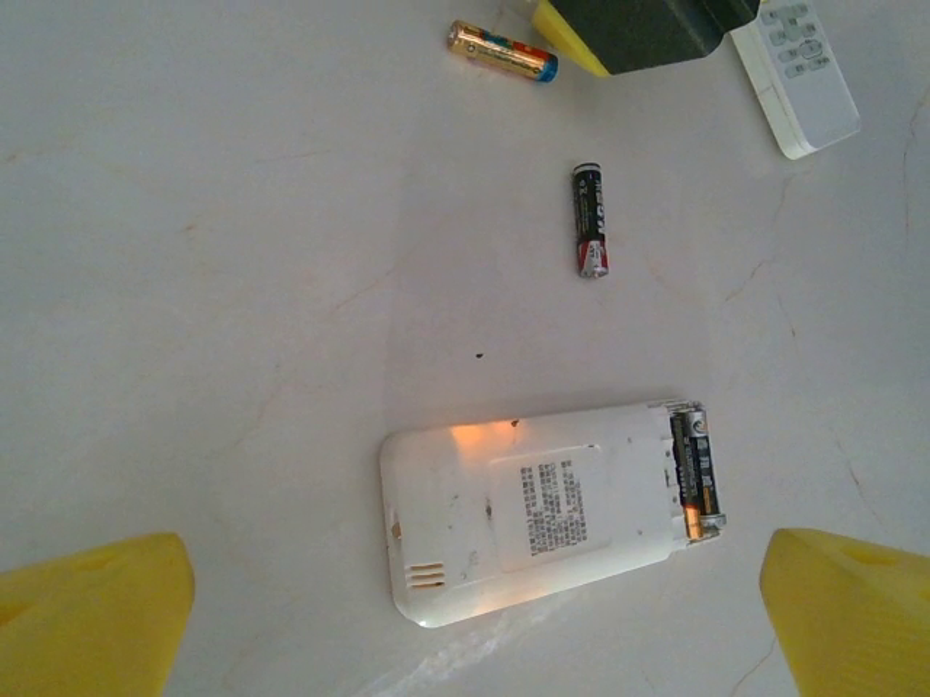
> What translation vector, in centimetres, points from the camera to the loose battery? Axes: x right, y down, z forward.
(4.5, -4.7, 21.0)
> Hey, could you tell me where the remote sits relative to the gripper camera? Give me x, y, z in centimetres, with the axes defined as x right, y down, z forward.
(2.1, 4.7, 16.8)
